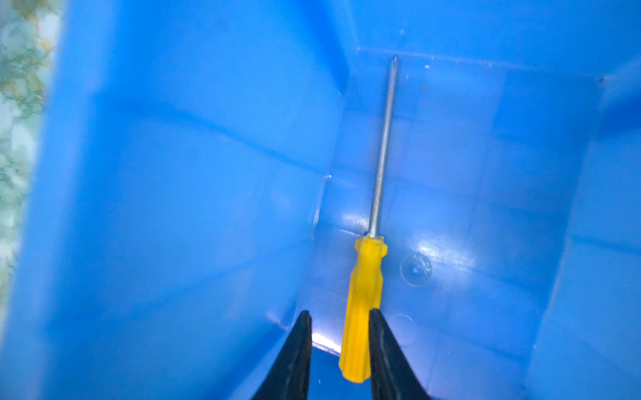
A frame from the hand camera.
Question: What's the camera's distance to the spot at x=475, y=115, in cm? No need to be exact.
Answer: 12 centimeters.

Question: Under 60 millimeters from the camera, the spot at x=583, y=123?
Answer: No.

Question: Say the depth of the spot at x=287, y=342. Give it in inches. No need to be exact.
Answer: 3 inches.

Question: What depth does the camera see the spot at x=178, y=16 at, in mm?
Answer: 43 millimeters.

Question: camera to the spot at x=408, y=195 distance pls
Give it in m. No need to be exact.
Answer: 0.13 meters.

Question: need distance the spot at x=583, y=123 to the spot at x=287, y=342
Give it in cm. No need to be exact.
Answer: 16 centimeters.

